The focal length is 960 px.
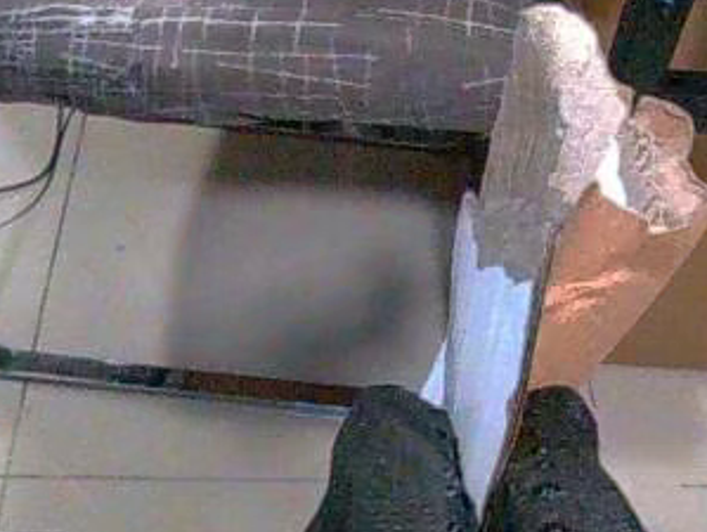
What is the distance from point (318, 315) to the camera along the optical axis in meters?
1.021

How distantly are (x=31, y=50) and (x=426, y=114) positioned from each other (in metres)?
0.262

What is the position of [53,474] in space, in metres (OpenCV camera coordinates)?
(-0.284, 0.199, 0.896)

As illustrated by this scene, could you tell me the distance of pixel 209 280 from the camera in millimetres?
1042

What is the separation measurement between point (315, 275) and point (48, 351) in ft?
0.956

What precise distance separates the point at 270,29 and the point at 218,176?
523 mm

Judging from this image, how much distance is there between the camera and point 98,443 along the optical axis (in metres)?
0.916

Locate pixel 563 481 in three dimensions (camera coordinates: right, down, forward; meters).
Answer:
(0.016, 0.017, 0.071)

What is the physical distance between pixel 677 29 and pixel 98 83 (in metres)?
0.371

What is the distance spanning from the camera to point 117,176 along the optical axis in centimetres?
112.8

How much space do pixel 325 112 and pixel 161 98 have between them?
0.109 meters

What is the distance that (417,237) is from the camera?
3.585ft

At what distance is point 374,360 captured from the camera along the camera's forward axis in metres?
0.990

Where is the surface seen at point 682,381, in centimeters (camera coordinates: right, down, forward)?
(35.0, 12.3, 98.3)

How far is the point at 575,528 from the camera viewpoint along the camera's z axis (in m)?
0.066

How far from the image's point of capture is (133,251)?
3.480ft

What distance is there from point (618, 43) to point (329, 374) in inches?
21.96

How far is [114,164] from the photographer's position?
3.743ft
